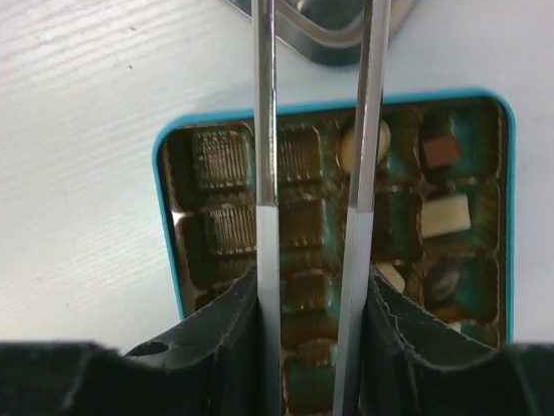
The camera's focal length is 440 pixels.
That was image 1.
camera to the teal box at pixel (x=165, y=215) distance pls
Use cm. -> 21.6 cm
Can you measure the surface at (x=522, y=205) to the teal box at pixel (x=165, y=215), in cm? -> 22.9 cm
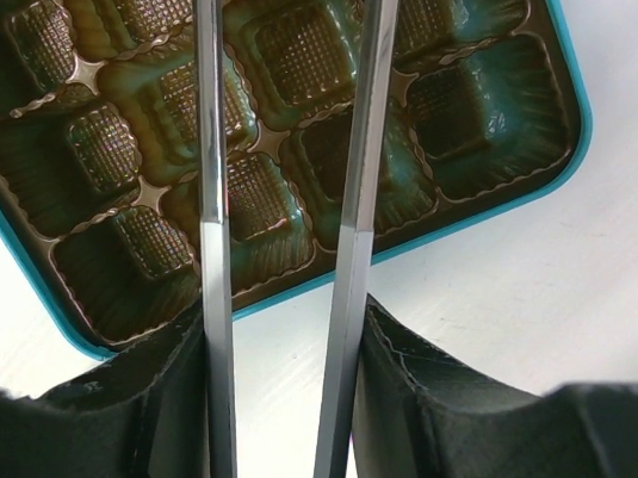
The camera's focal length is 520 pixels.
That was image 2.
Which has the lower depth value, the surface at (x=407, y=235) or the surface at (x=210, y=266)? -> the surface at (x=210, y=266)
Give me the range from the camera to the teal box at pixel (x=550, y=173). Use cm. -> 16.2 cm
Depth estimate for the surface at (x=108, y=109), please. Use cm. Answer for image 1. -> 26.2 cm
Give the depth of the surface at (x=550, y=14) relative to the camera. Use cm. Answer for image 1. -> 25.4 cm
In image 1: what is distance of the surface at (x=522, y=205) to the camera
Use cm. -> 28.0 cm
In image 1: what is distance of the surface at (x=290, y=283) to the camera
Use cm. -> 24.4 cm
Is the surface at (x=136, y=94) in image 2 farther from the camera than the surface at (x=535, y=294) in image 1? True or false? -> false
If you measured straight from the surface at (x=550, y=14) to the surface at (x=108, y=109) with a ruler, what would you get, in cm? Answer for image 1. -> 27.3 cm
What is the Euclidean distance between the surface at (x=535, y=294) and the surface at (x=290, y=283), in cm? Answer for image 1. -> 18.6 cm
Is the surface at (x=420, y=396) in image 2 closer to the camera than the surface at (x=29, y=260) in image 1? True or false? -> true
